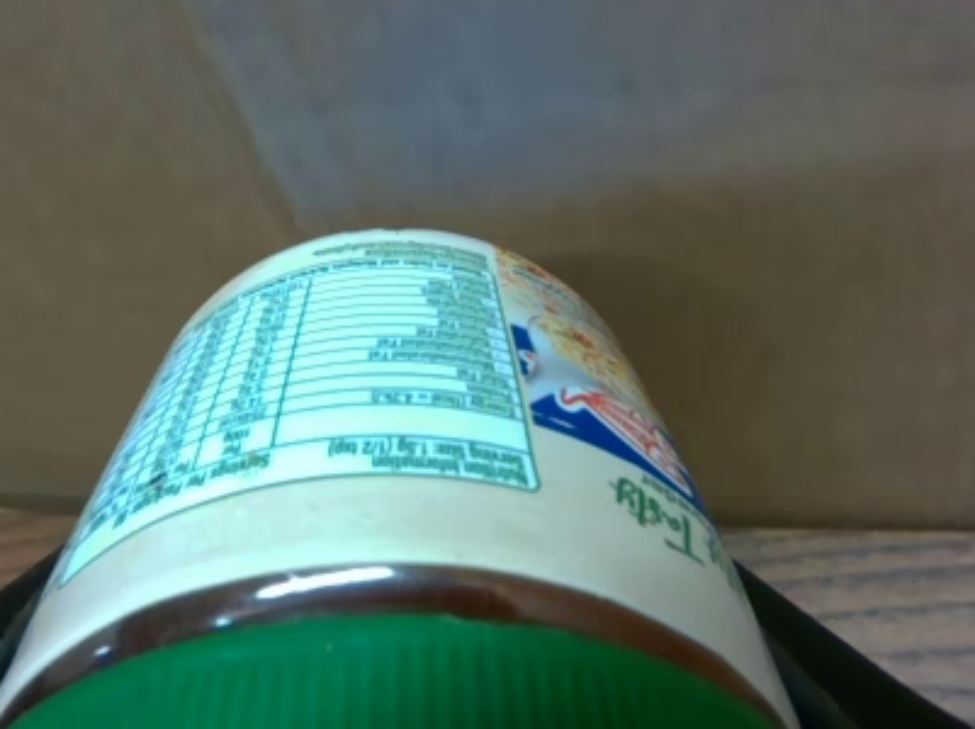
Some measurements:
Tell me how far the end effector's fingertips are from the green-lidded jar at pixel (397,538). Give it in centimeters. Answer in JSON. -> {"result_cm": 3.8}
